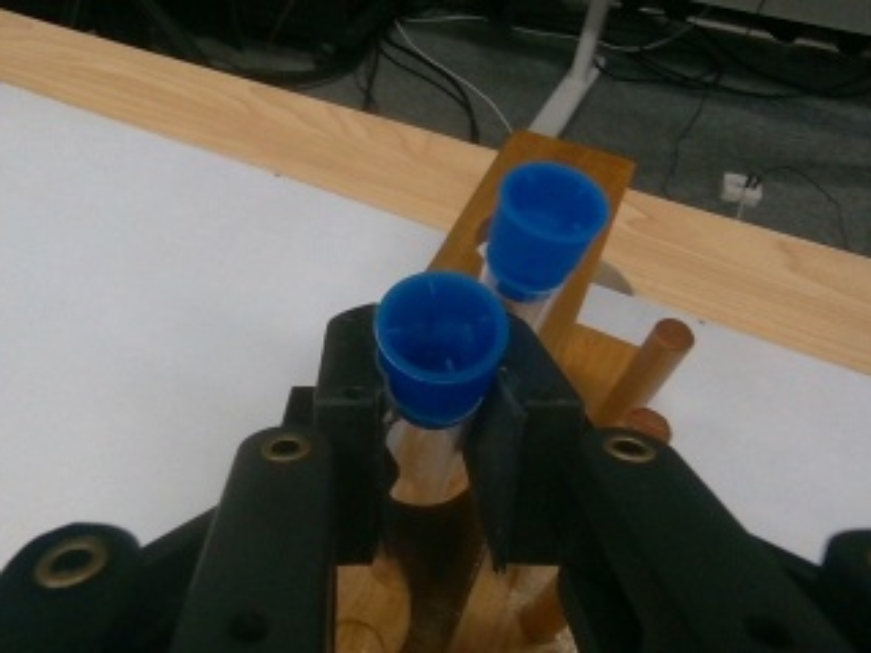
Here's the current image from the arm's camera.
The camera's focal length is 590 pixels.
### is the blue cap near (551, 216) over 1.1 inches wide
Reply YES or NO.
NO.

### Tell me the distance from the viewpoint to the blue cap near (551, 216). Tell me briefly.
Somewhere near 3.5 inches.

